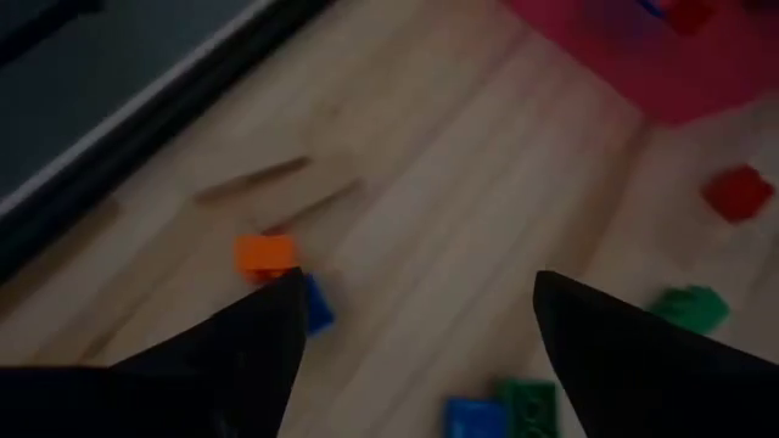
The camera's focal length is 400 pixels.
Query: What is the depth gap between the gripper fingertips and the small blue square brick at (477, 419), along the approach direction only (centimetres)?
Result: 7.5 centimetres.
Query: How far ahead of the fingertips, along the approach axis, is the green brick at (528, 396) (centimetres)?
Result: 8.4 centimetres.
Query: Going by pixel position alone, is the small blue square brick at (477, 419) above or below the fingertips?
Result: Below.
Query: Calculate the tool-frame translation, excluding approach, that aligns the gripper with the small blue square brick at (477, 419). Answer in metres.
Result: 0.038 metres right and 0.126 metres down.
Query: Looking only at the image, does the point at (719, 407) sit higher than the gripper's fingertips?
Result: No.
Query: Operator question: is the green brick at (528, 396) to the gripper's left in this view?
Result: No.
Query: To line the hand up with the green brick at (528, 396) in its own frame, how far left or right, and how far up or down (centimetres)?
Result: 6.9 centimetres right and 11.8 centimetres down.
